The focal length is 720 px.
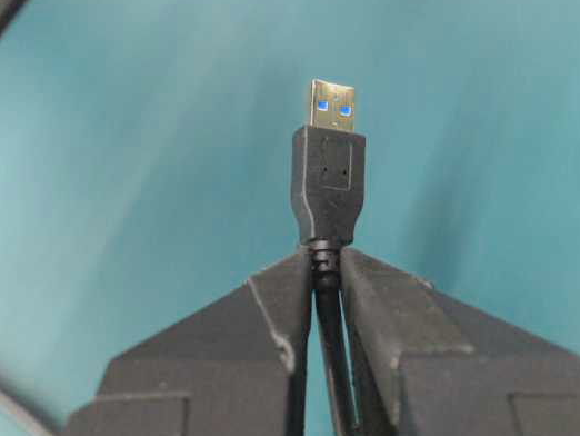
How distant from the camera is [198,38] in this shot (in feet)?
0.786

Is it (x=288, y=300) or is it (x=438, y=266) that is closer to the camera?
(x=288, y=300)

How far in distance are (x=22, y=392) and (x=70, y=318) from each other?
0.90 inches

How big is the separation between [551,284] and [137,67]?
0.146 m

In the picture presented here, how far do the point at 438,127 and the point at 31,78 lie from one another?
0.130m

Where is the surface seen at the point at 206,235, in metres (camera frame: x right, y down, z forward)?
(-0.025, 0.005, 0.213)

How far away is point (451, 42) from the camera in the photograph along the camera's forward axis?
250mm

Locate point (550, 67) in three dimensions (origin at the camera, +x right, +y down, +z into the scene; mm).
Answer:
(90, -52, 250)

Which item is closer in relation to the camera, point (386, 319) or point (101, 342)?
point (386, 319)

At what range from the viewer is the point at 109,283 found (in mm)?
204

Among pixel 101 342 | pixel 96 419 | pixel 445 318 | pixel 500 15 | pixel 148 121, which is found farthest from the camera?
pixel 500 15

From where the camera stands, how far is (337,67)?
0.790ft

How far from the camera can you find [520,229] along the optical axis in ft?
0.738

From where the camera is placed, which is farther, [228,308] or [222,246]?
[222,246]

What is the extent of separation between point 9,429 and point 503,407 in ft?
0.500

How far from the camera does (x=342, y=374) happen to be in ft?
0.493

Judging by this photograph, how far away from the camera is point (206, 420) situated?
0.230 ft

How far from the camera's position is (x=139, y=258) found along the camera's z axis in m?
0.208

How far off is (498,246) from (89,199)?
12.4 centimetres

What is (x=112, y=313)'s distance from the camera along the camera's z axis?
7.92 inches

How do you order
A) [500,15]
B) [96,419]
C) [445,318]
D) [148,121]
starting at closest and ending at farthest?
1. [96,419]
2. [445,318]
3. [148,121]
4. [500,15]

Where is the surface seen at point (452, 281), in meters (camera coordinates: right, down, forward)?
(0.049, 0.019, 0.216)

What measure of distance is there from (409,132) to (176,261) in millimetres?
86
